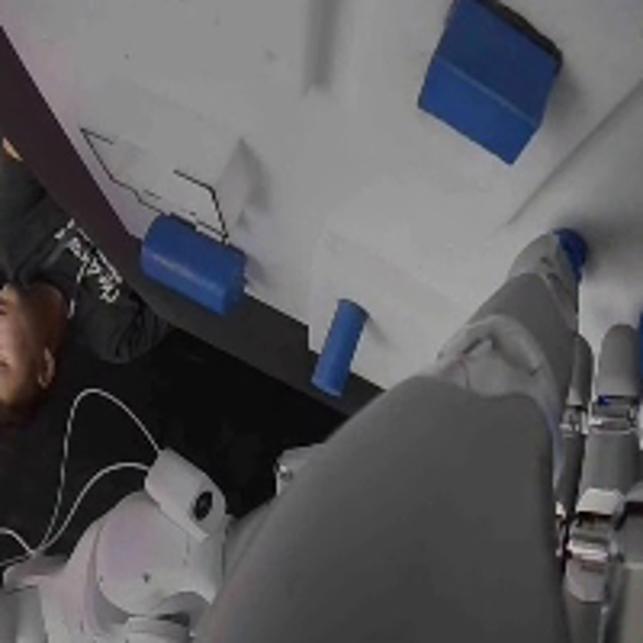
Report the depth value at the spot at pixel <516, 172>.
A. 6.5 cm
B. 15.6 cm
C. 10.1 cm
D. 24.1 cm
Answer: C
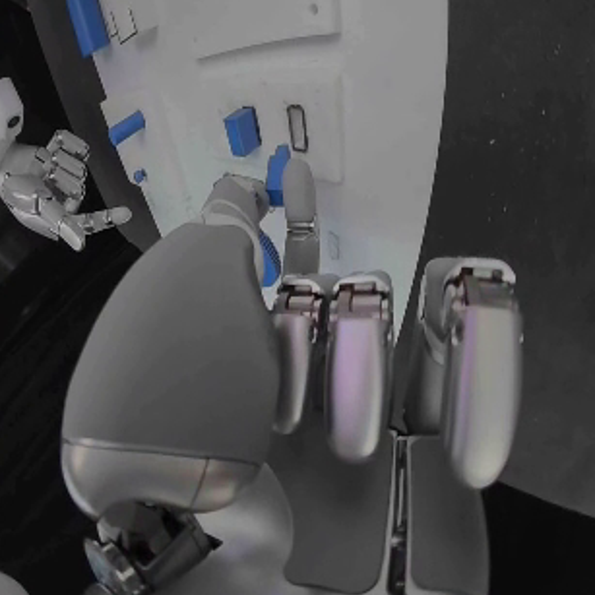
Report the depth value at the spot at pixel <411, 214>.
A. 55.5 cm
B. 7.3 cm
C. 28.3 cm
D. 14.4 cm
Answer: D
